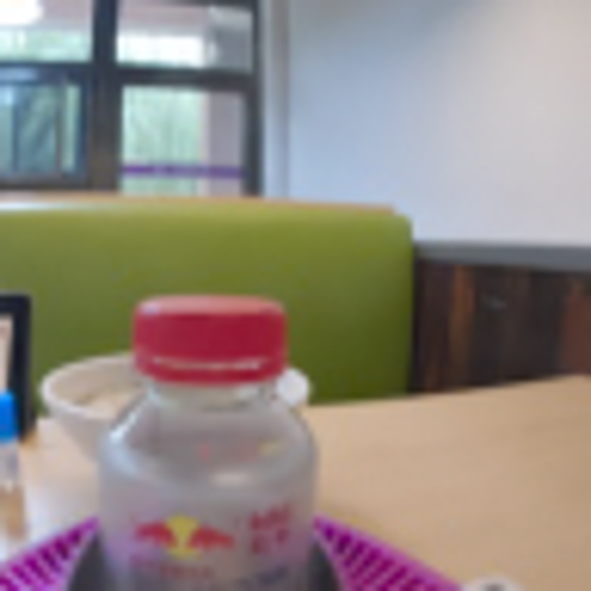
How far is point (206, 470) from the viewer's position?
3.92 inches

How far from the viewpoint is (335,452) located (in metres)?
0.490

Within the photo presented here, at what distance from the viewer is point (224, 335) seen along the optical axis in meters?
0.104

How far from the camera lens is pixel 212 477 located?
0.325 ft

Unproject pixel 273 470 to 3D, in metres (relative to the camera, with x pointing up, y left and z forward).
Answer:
(-0.035, 0.004, 0.103)

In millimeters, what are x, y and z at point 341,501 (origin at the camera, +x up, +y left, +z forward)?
(-158, -39, 394)

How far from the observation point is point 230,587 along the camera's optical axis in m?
0.098

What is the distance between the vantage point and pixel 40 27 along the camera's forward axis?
231.5 centimetres

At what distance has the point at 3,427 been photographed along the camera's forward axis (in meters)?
0.346

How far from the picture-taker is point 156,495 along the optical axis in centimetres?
9.7

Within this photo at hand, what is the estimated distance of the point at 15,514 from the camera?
0.319 meters

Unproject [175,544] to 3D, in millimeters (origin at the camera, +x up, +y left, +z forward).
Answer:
(-49, 22, 96)
